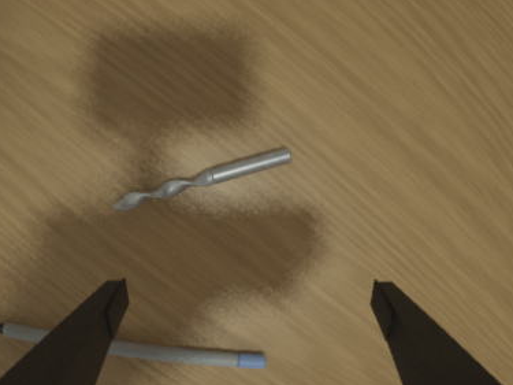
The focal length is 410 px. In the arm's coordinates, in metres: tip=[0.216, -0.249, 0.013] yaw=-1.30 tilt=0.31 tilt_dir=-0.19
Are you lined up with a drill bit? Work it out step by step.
Drill bit: at (207, 178)
Spot straight below the gripper: (227, 245)
Offset right in the image ≈ -0.008 m
Offset up in the image ≈ 0.030 m
Image right, in the arm's axes = (cos(yaw), sin(yaw)) = (cos(-1.30), sin(-1.30)) = (0.267, -0.964)
Image up, in the arm's axes = (-sin(yaw), cos(yaw)) = (0.964, 0.267)
Move = offset right · image right + offset up · image up = -0.008 · (0.267, -0.964) + 0.030 · (0.964, 0.267) = (0.027, 0.016) m
New position = tip + move = (0.216, -0.249) + (0.027, 0.016) = (0.243, -0.233) m
Distance to move = √(0.027² + 0.016²) = 0.031 m
Lined up (within 0.02 m)? 0.031 ≥ 0.02, so no
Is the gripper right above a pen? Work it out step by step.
Pen: at (148, 350)
Spot straight below the gripper: (227, 245)
Offset right in the image ≈ -0.037 m
Offset up in the image ≈ -0.048 m
Image right, in the arm's axes = (cos(yaw), sin(yaw)) = (cos(-1.30), sin(-1.30)) = (0.267, -0.964)
Image up, in the arm's axes = (-sin(yaw), cos(yaw)) = (0.964, 0.267)
Move = offset right · image right + offset up · image up = -0.037 · (0.267, -0.964) + (-0.048) · (0.964, 0.267) = (-0.056, 0.023) m
New position = tip + move = (0.216, -0.249) + (-0.056, 0.023) = (0.160, -0.226) m
Distance to move = √((-0.056)² + 0.023²) = 0.061 m
Lined up (within 0.02 m)? 0.061 ≥ 0.02, so no
